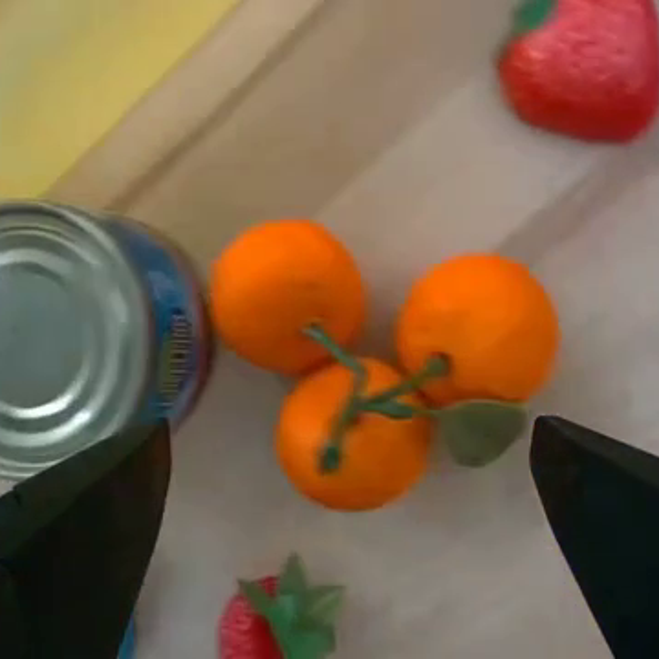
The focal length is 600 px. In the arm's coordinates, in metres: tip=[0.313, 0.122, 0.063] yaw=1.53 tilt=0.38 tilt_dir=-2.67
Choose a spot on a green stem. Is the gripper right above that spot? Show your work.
Green stem: at (357, 398)
Going straight down, the gripper lands at: (370, 410)
Offset right in the image ~ -0.003 m
Offset up in the image ~ 0.003 m
Image right, in the arm's axes = (cos(yaw), sin(yaw)) = (cos(1.53), sin(1.53)) = (0.041, 0.999)
Image up, in the arm's axes = (-sin(yaw), cos(yaw)) = (-0.999, 0.041)
Move = offset right * image right + offset up * image up = -0.003 * (0.041, 0.999) + 0.003 * (-0.999, 0.041) = (-0.003, -0.003) m
New position = tip + move = (0.313, 0.122) + (-0.003, -0.003) = (0.310, 0.119) m
Distance to move = sqrt((-0.003)**2 + (-0.003)**2) = 0.004 m
Lined up (within 0.02 m)? 0.004 < 0.02, so yes
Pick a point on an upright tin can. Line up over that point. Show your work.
Upright tin can: at (48, 339)
Going straight down, the gripper lands at: (370, 410)
Offset right in the image ~ -0.087 m
Offset up in the image ~ 0.017 m
Image right, in the arm's axes = (cos(yaw), sin(yaw)) = (cos(1.53), sin(1.53)) = (0.041, 0.999)
Image up, in the arm's axes = (-sin(yaw), cos(yaw)) = (-0.999, 0.041)
Move = offset right * image right + offset up * image up = -0.087 * (0.041, 0.999) + 0.017 * (-0.999, 0.041) = (-0.021, -0.086) m
New position = tip + move = (0.313, 0.122) + (-0.021, -0.086) = (0.292, 0.036) m
Distance to move = sqrt((-0.021)**2 + (-0.086)**2) = 0.089 m
Lined up already (within 0.02 m)? 0.089 >= 0.02, so no
